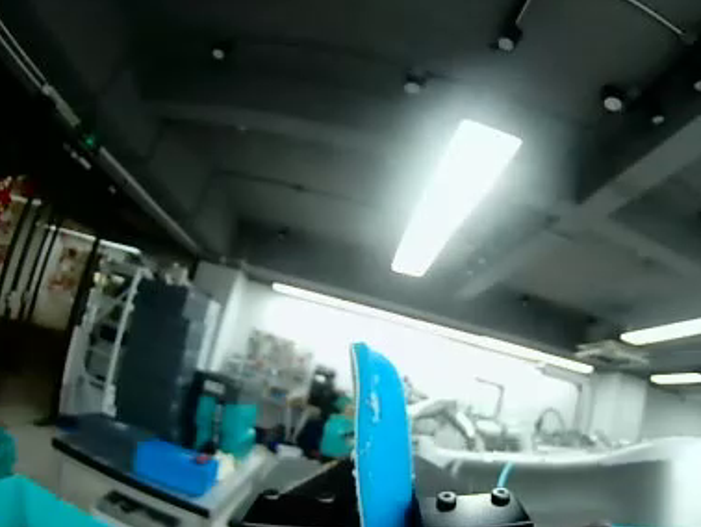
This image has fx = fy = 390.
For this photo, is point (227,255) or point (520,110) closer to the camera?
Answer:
point (520,110)
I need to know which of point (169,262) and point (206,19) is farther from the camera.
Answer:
point (169,262)
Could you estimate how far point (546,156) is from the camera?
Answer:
approx. 2.36 m
